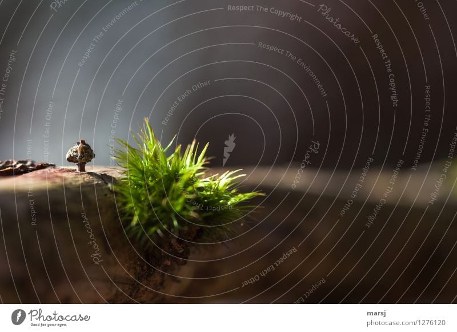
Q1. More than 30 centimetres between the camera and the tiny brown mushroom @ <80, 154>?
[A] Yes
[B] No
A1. B

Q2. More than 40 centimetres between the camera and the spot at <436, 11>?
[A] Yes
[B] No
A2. B

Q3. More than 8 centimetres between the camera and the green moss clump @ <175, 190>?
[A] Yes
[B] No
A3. A

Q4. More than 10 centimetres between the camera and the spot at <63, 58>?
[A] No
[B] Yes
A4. B

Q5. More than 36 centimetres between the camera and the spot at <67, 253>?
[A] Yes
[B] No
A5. B

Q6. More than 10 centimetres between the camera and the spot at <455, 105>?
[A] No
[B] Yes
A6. B

